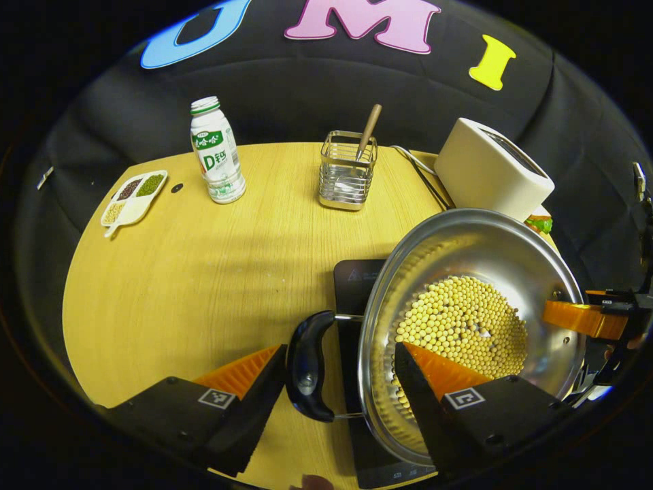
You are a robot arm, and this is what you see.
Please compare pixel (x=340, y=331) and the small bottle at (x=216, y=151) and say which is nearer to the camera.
Looks like pixel (x=340, y=331).
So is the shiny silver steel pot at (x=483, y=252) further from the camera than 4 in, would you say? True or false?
true
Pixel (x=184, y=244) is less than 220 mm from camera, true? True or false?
false
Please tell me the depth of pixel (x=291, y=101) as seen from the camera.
Pixel (x=291, y=101) sits about 40.7 cm away.
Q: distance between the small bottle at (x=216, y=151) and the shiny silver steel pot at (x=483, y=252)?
That's roughly 36.1 cm.
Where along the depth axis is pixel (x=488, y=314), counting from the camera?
I'd estimate 17.7 cm.
